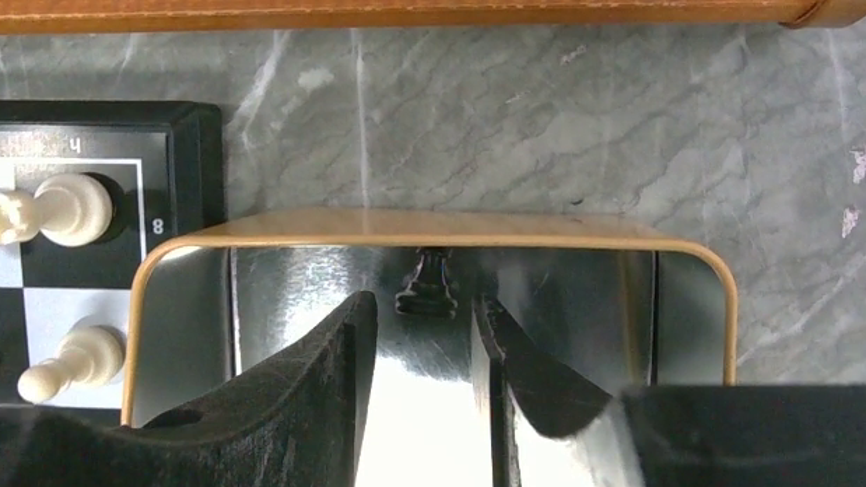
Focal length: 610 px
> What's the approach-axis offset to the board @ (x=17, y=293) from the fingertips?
0.2 in
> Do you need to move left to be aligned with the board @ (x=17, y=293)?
yes
